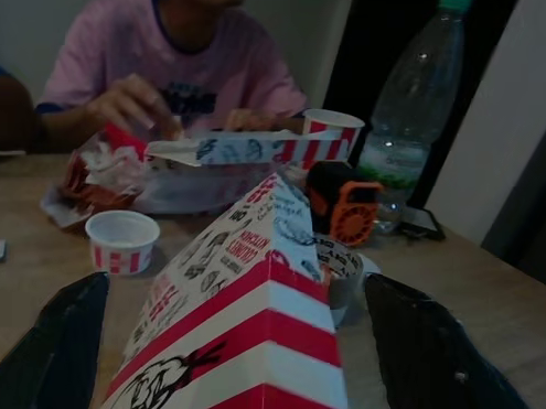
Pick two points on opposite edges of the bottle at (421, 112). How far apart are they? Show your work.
Actual size ~ 8.5 cm
Endpoints: (381, 93), (445, 123)
Size in the image = sqrt((445 - 381)**2 + (123 - 93)**2) = 71 px
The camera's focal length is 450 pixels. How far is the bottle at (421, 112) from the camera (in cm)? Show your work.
Depth = focal length * actual size / size in the image = 450 * 8.5 / 71 = 53.9 cm
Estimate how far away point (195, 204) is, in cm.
54.2
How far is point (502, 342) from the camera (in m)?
0.437
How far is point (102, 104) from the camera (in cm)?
57.7
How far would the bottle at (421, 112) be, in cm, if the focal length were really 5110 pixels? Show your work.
Depth = focal length * actual size / size in the image = 5110 * 8.5 / 71 = 611.8 cm
